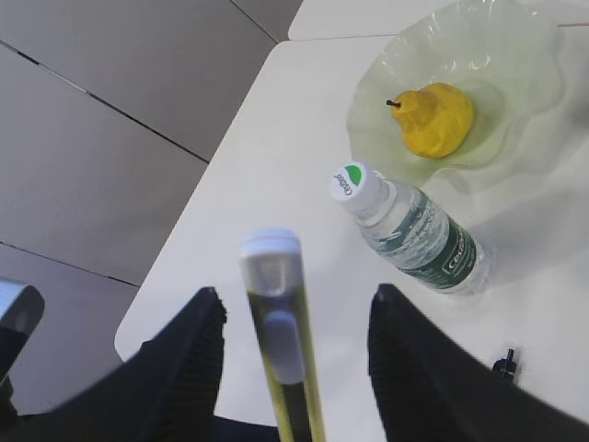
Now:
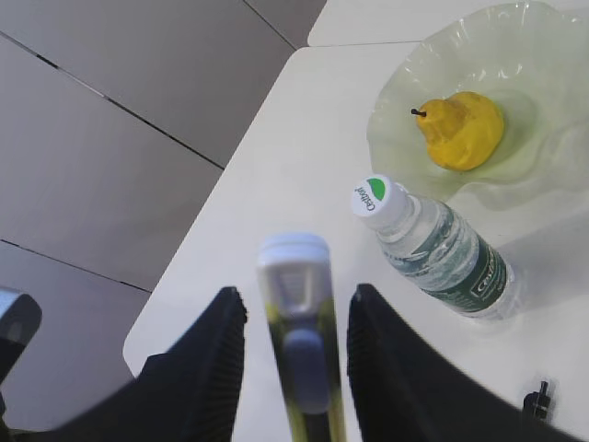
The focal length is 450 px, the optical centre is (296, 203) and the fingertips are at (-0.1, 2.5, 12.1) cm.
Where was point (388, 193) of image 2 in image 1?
[364, 179]
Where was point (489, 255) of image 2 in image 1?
[458, 235]
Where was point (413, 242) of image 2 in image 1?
[390, 225]
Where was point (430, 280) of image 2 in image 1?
[406, 259]
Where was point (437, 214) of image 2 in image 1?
[411, 198]
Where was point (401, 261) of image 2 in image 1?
[378, 242]
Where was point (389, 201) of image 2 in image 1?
[365, 186]
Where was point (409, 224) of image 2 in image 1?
[386, 208]
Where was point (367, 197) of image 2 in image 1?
[345, 183]
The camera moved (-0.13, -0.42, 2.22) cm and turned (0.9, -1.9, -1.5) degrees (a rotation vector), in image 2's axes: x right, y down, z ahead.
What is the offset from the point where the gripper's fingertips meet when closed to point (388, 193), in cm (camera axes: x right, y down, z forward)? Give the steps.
Same point in image 1: (364, 179)
Lens distortion: small
With the camera's turn undone = (364, 179) rotated by (-0.9, 1.9, 1.5) degrees = (380, 188)
Disparity in x = 380 - 388 = -8 px, too small to triangulate
Depth ~ 27.5 cm
Right of the camera = (x - centre x) * depth / focal length = (388 - 296) * 27.5 / 450 = 5.6 cm
Down from the camera = (y - centre y) * depth / focal length = (193 - 203) * 27.5 / 450 = -0.6 cm
Offset = (right, down, depth) - fingertips = (5.6, -0.6, 27.5) - (-0.1, 2.5, 12.1) = (5.7, -3.1, 15.4) cm
If I closed now, would that point be between the fingertips? no
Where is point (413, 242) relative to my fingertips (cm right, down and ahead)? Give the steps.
Same point in image 1: (390, 225)
Lens distortion: small
With the camera's turn undone = (390, 225) rotated by (-0.9, 1.9, 1.5) degrees = (405, 235)
Disparity in x = 405 - 413 = -8 px, too small to triangulate
Depth ~ 29.9 cm
Right of the camera = (x - centre x) * depth / focal length = (413 - 296) * 29.9 / 450 = 7.8 cm
Down from the camera = (y - centre y) * depth / focal length = (242 - 203) * 29.9 / 450 = 2.6 cm
Offset = (right, down, depth) - fingertips = (7.8, 2.6, 29.9) - (-0.1, 2.5, 12.1) = (7.9, 0.1, 17.8) cm
If I closed now, would that point be between the fingertips? no
